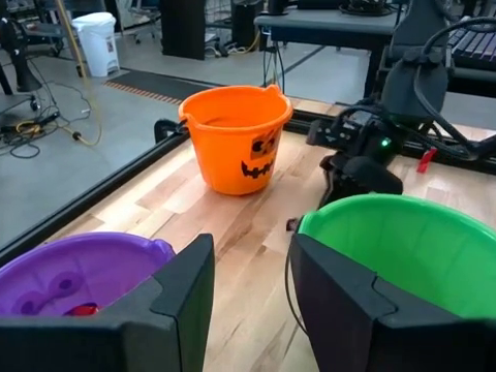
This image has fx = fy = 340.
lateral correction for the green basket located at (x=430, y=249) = right
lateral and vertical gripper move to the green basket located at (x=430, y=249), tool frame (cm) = 19 right / 11 down
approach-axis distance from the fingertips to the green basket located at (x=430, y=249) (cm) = 18
